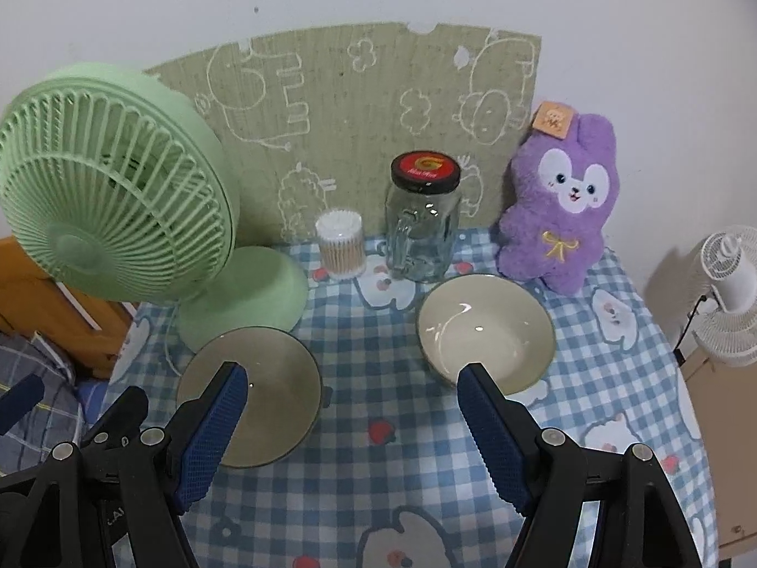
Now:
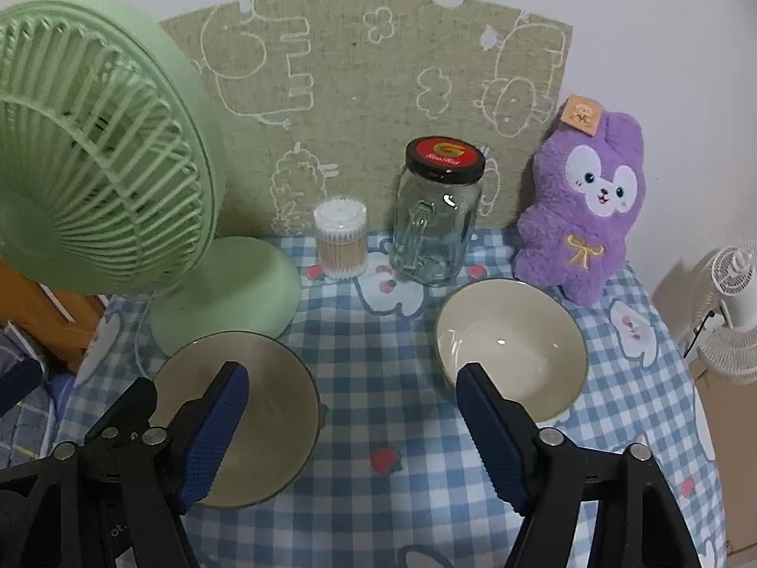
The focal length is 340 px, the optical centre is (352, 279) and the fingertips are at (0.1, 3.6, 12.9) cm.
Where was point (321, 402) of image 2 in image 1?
[324, 385]
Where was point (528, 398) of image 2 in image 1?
[507, 378]
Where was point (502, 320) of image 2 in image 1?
[481, 310]
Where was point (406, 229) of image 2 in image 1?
[394, 235]
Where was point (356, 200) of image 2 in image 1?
[352, 211]
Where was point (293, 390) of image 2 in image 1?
[301, 372]
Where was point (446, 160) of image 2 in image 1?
[425, 173]
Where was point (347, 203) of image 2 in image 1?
[344, 214]
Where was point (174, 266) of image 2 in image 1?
[201, 276]
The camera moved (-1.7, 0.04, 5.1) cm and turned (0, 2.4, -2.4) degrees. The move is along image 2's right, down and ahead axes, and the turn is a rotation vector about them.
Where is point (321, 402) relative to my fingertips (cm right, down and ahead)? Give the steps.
Same point in image 1: (324, 385)
Lens distortion: too large to triangulate
Depth ≈ 19.7 cm
Right of the camera ≈ -1.9 cm
Down from the camera ≈ 7.6 cm
Offset = (right, down, depth) - fingertips = (-1.9, 7.6, 19.7) - (0.1, 3.6, 12.9) = (-2.0, 4.0, 6.8) cm
Would the fingertips close on that exact spot? no
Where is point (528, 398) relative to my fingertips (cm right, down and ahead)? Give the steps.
Same point in image 1: (507, 378)
Lens distortion: too large to triangulate
Depth ≈ 23.8 cm
Right of the camera ≈ 14.4 cm
Down from the camera ≈ 9.7 cm
Offset = (right, down, depth) - fingertips = (14.4, 9.7, 23.8) - (0.1, 3.6, 12.9) = (14.3, 6.1, 10.9) cm
Would the fingertips close on that exact spot? no
